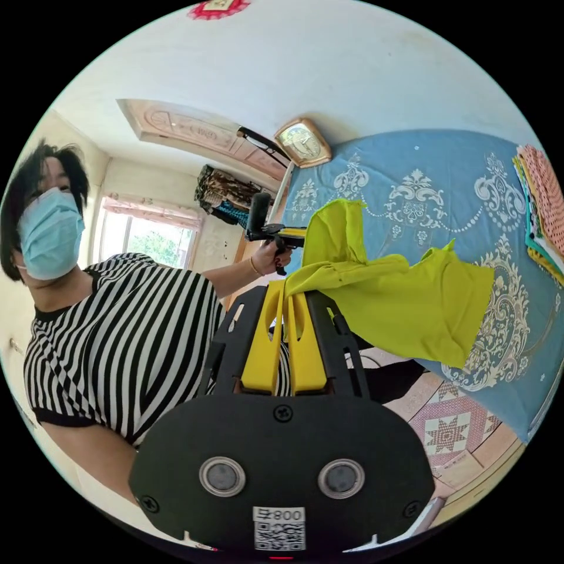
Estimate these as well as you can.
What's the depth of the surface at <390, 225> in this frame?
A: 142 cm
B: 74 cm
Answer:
B: 74 cm
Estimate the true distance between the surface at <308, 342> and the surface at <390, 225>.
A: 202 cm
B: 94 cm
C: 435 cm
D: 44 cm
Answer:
B: 94 cm
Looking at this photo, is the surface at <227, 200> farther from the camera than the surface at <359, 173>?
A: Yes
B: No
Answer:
A: Yes
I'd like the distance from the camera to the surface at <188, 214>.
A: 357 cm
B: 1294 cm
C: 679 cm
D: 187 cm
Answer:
A: 357 cm
